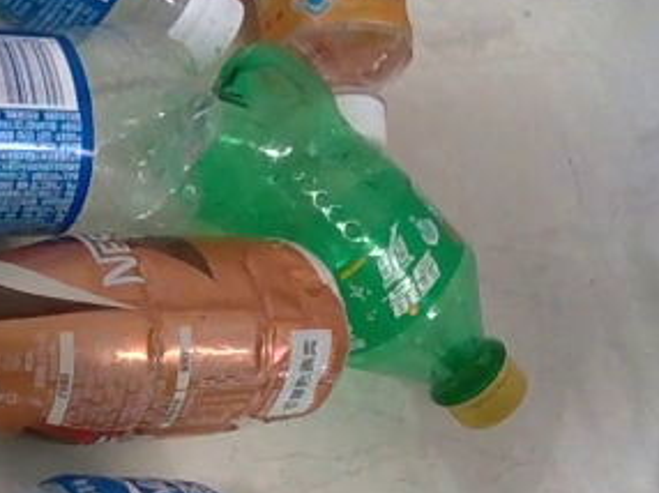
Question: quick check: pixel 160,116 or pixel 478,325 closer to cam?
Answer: pixel 160,116

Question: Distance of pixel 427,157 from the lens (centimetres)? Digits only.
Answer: 42.9

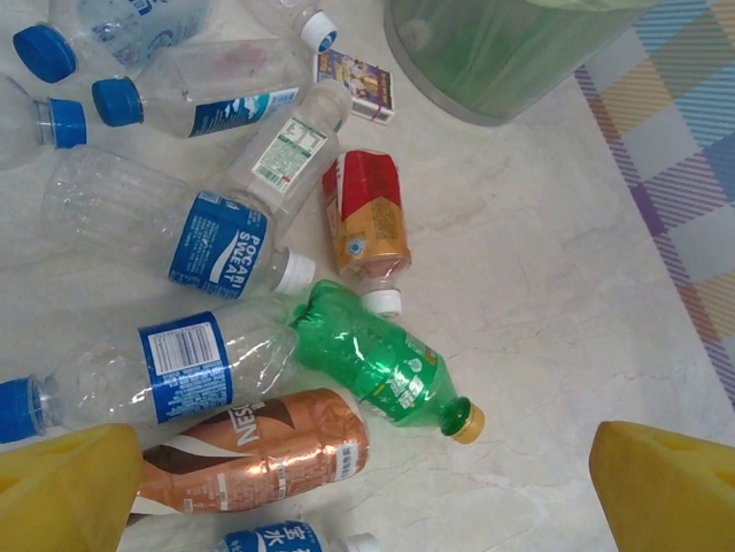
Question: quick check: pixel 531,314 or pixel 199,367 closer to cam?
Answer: pixel 199,367

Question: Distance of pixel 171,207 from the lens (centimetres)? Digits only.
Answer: 26.6

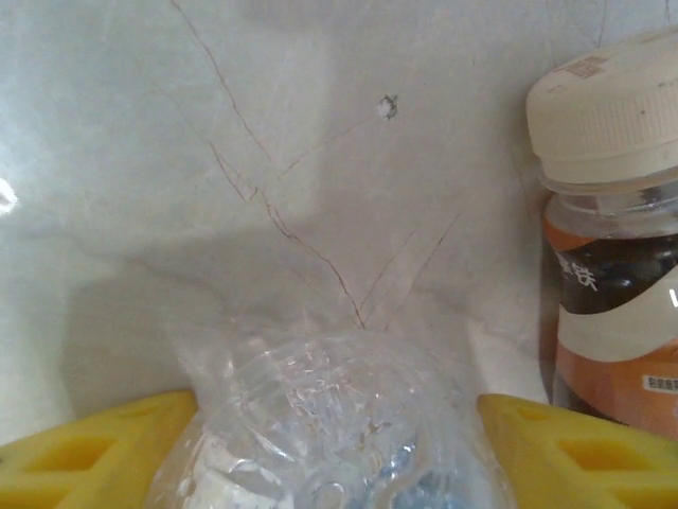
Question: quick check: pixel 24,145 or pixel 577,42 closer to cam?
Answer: pixel 24,145

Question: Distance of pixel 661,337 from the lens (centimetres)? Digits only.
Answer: 8.0

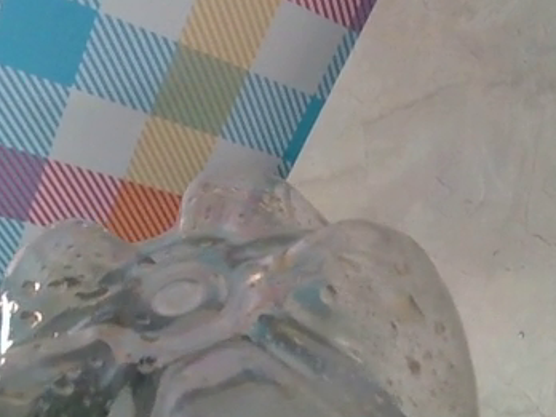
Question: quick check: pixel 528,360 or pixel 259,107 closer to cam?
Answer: pixel 528,360

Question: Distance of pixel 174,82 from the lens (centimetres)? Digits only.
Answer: 69.4

